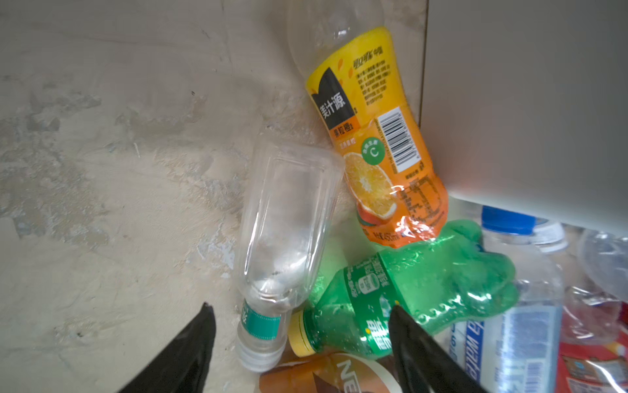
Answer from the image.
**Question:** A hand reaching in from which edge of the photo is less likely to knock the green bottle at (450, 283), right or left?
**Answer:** Left.

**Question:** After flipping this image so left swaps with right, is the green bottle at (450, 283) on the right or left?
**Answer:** Left.

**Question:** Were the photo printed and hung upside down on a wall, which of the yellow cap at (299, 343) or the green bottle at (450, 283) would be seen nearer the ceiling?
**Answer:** The yellow cap.

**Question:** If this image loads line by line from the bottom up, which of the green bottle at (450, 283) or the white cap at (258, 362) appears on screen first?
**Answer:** The white cap.

